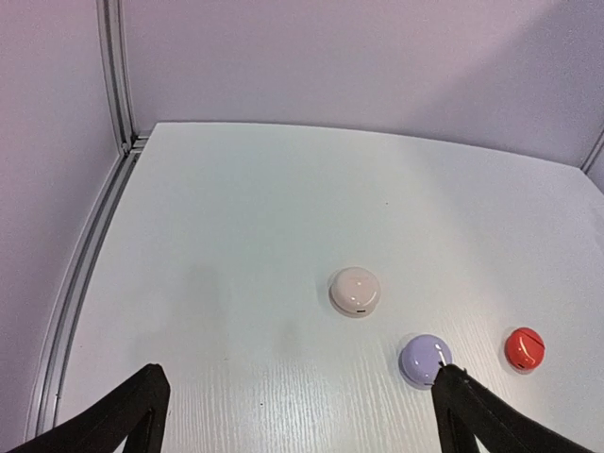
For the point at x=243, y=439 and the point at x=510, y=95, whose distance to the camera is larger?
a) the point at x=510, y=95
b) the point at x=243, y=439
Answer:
a) the point at x=510, y=95
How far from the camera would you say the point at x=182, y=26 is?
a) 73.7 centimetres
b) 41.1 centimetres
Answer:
b) 41.1 centimetres
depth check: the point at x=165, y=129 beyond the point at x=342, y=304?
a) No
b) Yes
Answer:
b) Yes
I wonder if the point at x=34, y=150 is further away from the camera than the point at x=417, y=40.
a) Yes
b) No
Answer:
b) No
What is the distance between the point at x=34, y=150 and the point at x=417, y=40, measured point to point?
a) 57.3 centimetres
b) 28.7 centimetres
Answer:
a) 57.3 centimetres
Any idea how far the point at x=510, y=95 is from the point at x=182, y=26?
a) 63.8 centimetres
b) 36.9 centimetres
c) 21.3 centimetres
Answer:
a) 63.8 centimetres
